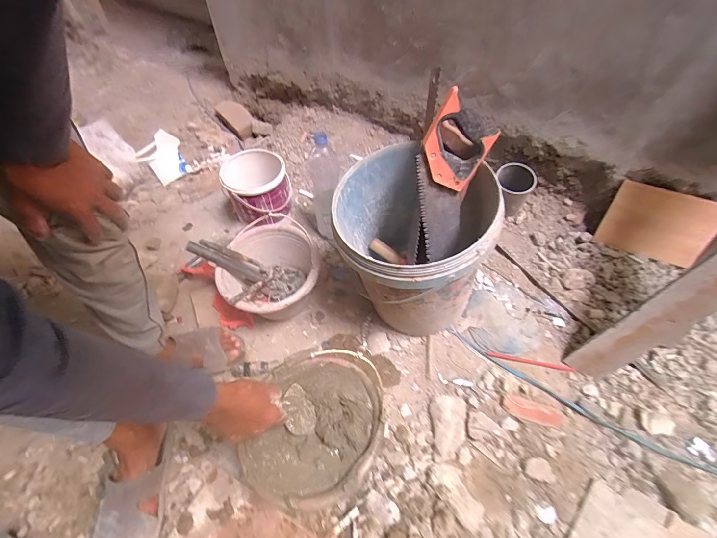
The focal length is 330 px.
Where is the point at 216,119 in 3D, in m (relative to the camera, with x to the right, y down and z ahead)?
(-0.674, -0.707, 1.585)

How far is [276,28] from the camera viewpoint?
1.25 metres

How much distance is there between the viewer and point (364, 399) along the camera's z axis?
2.016 ft

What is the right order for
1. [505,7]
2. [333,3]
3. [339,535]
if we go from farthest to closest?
[333,3] > [505,7] > [339,535]

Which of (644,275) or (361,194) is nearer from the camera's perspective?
(361,194)

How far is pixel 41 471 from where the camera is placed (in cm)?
69.3

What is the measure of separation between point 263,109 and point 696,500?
1.87 meters

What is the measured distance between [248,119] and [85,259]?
1.15 meters

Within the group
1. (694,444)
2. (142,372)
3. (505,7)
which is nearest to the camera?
(142,372)

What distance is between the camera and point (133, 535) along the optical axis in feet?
1.90

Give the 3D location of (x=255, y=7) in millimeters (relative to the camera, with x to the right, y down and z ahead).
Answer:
(-380, -961, 1232)

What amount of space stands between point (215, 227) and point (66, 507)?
768mm

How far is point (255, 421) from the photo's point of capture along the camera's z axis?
0.47m

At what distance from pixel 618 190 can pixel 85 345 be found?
49.42 inches

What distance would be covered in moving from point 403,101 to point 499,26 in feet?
1.20

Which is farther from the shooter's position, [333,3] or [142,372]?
[333,3]

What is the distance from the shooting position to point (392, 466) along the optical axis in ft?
2.30

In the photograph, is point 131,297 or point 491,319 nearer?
point 131,297

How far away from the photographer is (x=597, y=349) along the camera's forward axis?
0.78 m

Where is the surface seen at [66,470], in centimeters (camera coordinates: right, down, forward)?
(-60.5, 41.7, 69.3)

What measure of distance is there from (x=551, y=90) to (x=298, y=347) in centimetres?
98.8

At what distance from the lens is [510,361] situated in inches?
32.24

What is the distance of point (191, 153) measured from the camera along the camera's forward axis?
1.40 m
